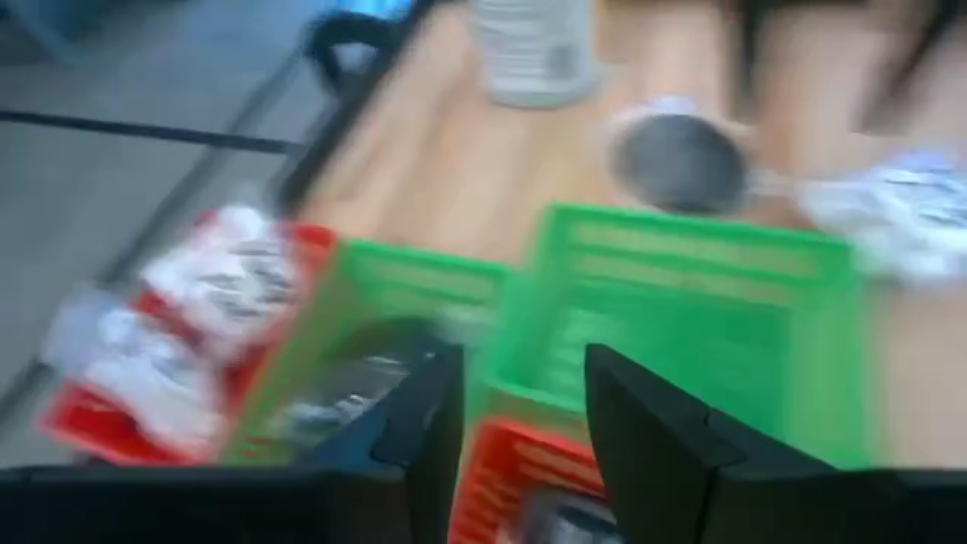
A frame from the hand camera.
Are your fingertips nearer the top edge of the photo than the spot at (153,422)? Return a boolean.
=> true
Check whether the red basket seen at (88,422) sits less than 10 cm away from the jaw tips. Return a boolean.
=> false
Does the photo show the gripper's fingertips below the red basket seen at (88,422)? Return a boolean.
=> false
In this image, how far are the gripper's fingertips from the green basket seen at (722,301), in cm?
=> 20.9
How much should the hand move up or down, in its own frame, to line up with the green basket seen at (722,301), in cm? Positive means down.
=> 5.3
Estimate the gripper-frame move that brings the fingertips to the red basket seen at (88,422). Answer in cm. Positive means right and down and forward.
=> [-23.1, 11.2, 12.7]
